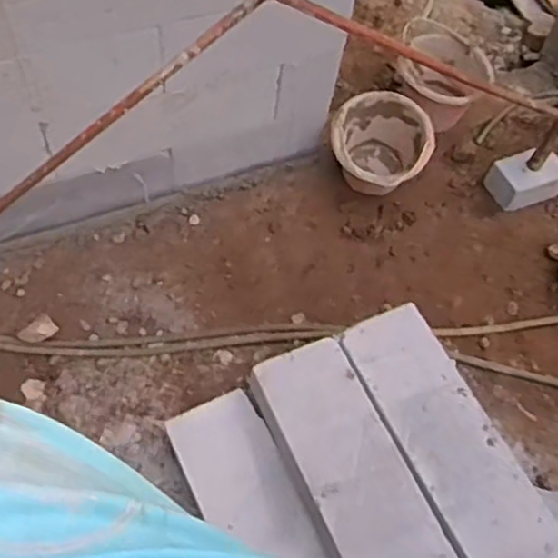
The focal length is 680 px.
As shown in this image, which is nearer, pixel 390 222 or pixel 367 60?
pixel 390 222

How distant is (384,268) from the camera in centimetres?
187.8

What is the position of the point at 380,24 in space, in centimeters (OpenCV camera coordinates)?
(37.0, -93.2, 252.4)

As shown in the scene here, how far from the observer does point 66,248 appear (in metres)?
1.871

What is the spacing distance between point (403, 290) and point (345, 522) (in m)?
0.684

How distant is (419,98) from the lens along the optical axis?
2.149 meters

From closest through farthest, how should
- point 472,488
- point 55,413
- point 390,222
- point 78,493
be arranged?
point 78,493 → point 472,488 → point 55,413 → point 390,222

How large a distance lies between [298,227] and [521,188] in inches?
26.29

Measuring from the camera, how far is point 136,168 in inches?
70.96

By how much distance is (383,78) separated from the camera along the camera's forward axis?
234.6 centimetres

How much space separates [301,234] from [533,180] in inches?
28.08

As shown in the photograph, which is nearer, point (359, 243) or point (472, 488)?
point (472, 488)

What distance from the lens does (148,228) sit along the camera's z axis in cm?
192.9

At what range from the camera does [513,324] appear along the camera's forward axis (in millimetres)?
1818

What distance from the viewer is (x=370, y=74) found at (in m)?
2.353

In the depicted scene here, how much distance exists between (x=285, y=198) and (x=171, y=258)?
39.5cm

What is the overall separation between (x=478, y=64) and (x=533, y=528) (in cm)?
145.1

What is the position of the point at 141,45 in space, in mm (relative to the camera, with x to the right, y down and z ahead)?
(-297, -502, 1476)

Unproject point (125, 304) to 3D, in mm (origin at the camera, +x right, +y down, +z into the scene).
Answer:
(-408, 69, 1815)

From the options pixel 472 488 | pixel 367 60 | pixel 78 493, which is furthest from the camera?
pixel 367 60

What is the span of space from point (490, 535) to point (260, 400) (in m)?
0.518

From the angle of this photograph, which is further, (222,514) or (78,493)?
(222,514)

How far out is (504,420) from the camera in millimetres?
1664
